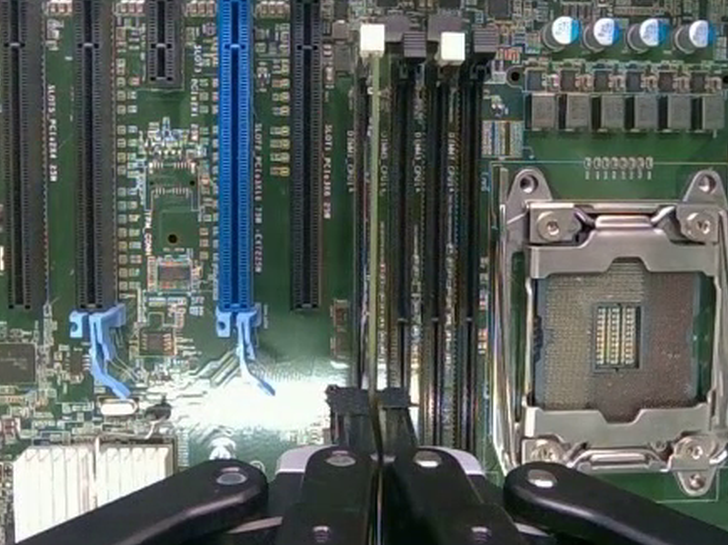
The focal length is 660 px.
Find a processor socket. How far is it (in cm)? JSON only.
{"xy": [618, 354], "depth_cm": 20.4}
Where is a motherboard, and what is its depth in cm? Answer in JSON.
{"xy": [215, 145], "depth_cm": 19.8}
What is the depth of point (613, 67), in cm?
20.2
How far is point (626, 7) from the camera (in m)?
0.202
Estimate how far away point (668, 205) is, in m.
0.202
